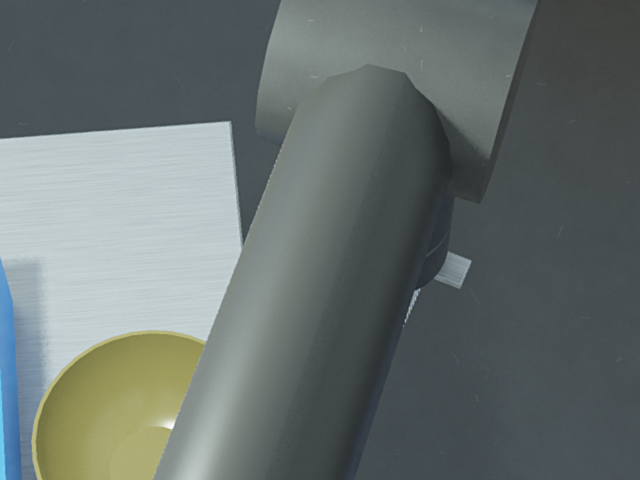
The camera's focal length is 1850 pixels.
Is the gap between the camera and point (116, 423) smaller than 1 meter?
Answer:
no
depth from camera for point (380, 430)
Answer:
2.42 meters
Is the distance from the camera to point (475, 415) smaller than the distance from the camera to point (378, 357)?
Answer:
no
